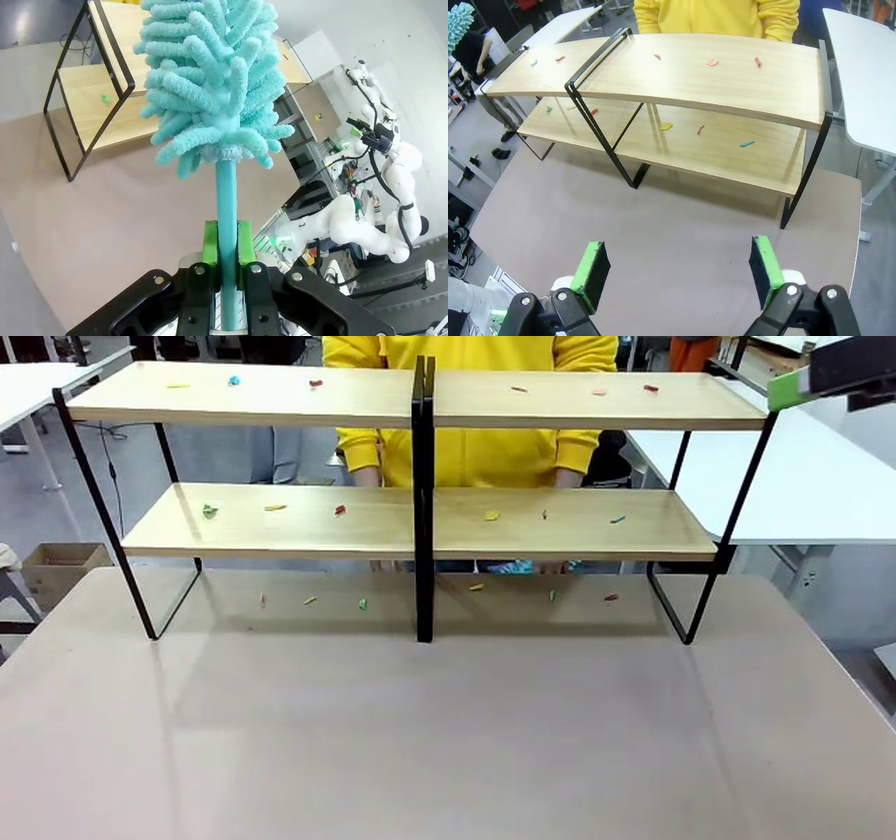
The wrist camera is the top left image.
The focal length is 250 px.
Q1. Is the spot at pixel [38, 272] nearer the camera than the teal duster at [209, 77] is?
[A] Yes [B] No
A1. B

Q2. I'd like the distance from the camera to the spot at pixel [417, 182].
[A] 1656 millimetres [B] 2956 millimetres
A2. B

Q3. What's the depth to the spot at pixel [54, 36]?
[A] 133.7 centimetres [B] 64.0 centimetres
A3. A

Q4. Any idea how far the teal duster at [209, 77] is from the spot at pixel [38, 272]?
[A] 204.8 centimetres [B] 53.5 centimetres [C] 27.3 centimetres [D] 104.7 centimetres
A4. B

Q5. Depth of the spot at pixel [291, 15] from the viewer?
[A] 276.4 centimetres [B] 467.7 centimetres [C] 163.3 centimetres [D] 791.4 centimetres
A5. A

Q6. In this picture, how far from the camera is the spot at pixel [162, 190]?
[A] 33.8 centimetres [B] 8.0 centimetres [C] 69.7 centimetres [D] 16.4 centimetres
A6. C

